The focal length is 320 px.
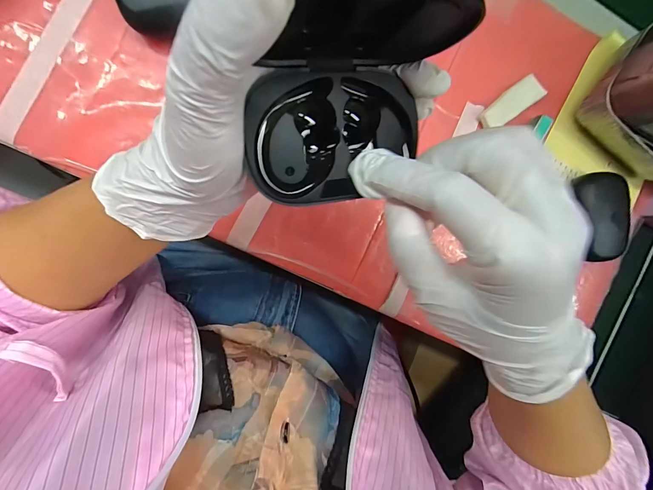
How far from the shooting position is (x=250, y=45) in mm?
84

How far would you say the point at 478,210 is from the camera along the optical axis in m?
0.118

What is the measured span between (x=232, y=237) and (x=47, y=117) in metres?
0.184

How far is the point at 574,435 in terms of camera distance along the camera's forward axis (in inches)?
8.19

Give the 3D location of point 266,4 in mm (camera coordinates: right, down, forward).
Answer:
(-14, -57, 76)

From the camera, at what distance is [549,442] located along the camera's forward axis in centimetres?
21.4

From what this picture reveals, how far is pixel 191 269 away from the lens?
0.393m

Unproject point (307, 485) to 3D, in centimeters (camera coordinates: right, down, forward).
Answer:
(-1.0, 13.5, 18.0)

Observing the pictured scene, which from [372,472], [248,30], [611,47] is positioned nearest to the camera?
[248,30]

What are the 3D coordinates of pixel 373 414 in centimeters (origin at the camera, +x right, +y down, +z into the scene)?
(3.6, 12.8, 24.2)

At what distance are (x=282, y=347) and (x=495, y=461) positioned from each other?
188mm

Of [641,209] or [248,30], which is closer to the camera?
[248,30]

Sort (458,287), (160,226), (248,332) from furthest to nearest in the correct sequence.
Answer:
(248,332), (160,226), (458,287)

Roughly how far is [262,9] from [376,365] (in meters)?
0.299

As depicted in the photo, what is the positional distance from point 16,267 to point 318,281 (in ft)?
0.698

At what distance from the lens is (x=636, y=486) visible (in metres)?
0.202

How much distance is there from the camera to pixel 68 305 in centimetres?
20.2

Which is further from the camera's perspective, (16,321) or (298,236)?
(298,236)

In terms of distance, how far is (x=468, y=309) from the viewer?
138mm

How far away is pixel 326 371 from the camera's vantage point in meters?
0.303

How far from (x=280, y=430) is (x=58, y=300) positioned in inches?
6.09

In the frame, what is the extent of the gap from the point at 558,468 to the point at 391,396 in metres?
0.115

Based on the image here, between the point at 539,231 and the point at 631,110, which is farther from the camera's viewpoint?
the point at 631,110
